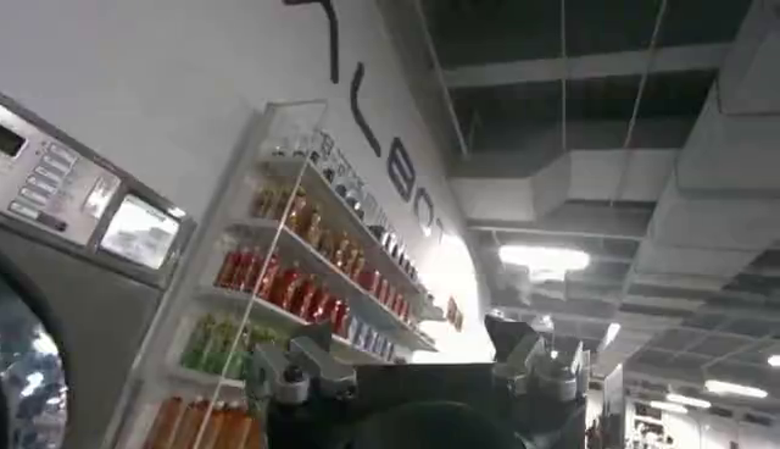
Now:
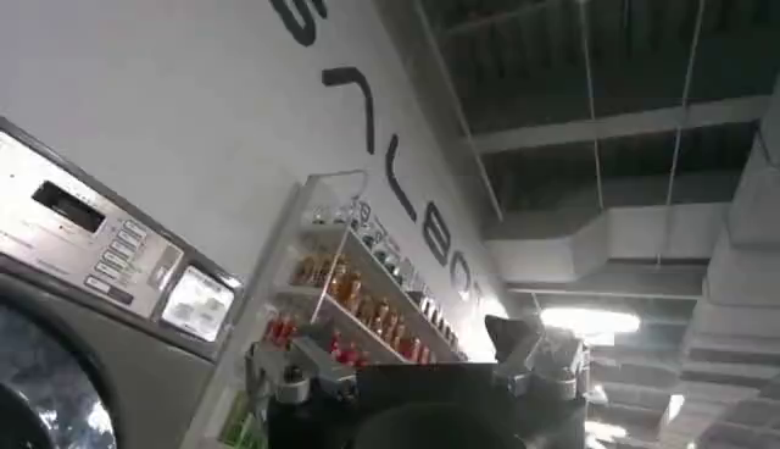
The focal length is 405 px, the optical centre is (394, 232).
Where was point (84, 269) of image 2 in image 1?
[6, 194]
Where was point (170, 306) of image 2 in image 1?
[109, 234]
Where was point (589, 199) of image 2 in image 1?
[552, 140]
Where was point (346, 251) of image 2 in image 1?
[305, 184]
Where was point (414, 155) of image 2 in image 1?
[380, 86]
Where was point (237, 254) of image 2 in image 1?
[185, 184]
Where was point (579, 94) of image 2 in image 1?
[552, 30]
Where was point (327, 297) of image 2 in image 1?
[285, 229]
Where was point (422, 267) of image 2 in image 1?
[384, 202]
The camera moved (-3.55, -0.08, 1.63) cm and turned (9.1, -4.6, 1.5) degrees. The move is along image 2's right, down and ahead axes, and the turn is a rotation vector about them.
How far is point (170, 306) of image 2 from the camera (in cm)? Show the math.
Match in image 1: (109, 234)
Lens distortion: small
Without the rotation = (109, 234) rotated by (-9.1, 4.6, -1.5) degrees = (152, 304)
Parallax in x = 152 - 170 = -18 px
Pixels from centre = 152 - 394 = -242 px
Depth = (focal length × move right - pixels from centre × move ahead) / parallax = (405 × (-3.55) - (-242) × 1.63) / (-18) = (-1437.75 - (-394.46)) / (-18) = -1043.29 / (-18) = 58.0 cm
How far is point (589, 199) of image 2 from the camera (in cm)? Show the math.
Match in image 1: (552, 140)
Lens distortion: small
Without the rotation = (552, 140) rotated by (-9.1, 4.6, -1.5) degrees = (585, 199)
Parallax in x = 585 - 589 = -4 px, too small to triangulate
Estimated depth ≈ 475.7 cm
